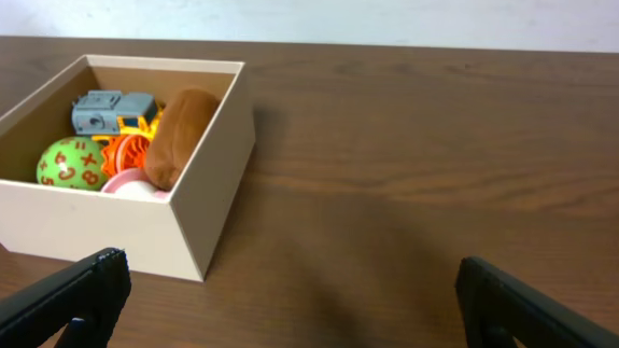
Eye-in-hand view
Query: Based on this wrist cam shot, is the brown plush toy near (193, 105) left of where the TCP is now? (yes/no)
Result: Yes.
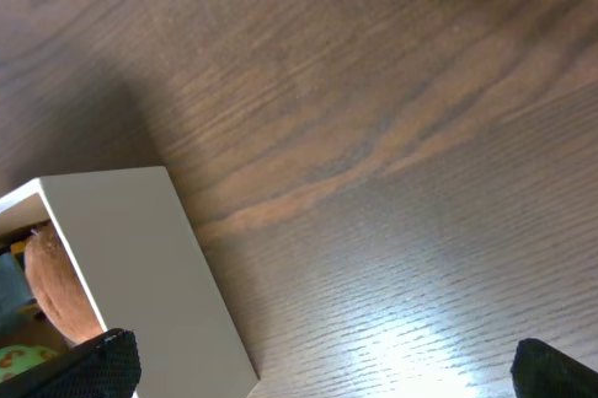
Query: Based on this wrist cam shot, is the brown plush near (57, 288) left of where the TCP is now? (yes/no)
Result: Yes.
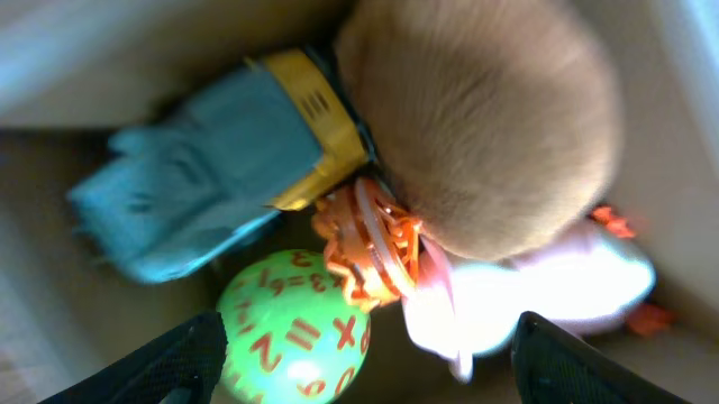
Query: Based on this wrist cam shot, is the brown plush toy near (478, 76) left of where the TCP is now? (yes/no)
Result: No.
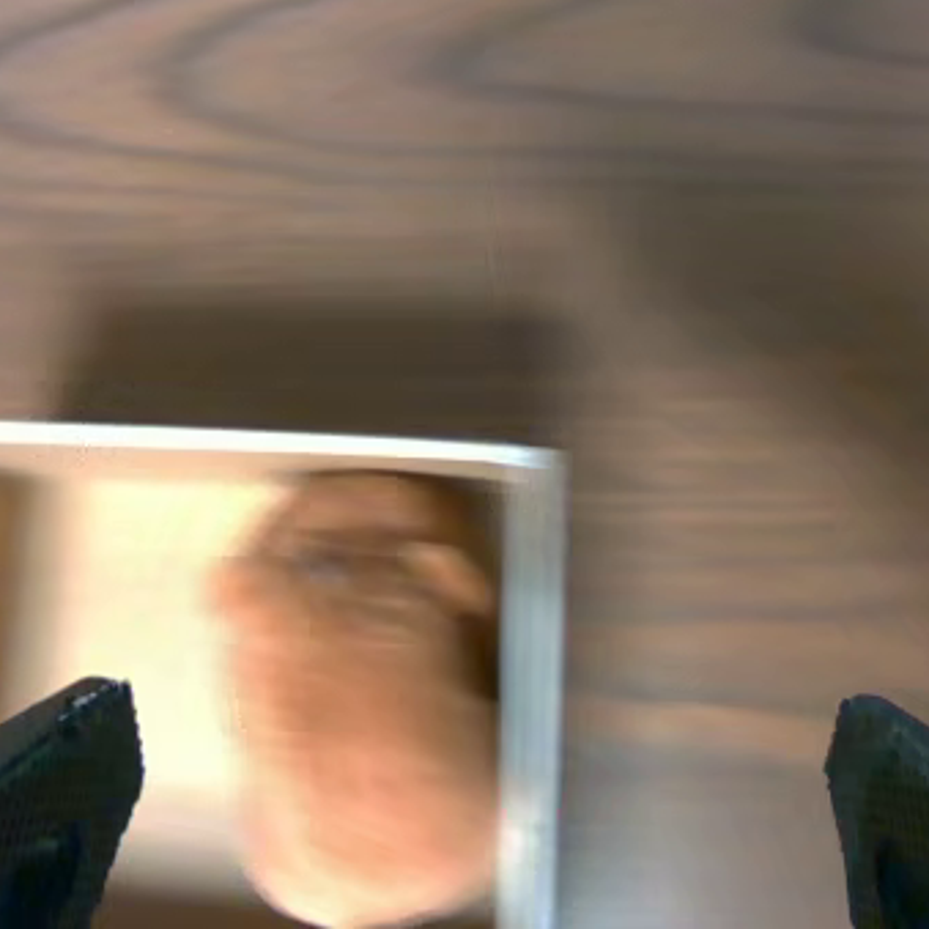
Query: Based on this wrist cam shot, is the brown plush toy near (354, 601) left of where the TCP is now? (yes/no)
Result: Yes.
